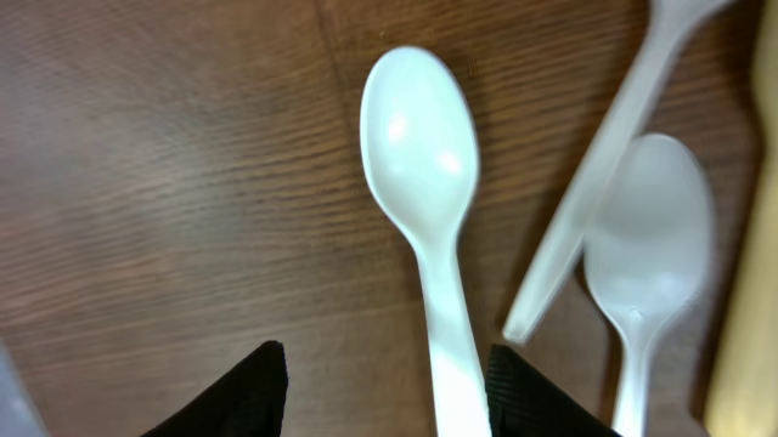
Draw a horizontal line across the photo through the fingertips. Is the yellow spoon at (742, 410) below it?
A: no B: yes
B: yes
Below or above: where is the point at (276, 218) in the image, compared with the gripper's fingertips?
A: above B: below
A: above
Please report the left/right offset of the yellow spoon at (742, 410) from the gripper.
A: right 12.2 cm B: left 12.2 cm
A: right 12.2 cm
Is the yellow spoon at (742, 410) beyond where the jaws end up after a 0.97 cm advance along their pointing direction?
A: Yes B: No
A: Yes
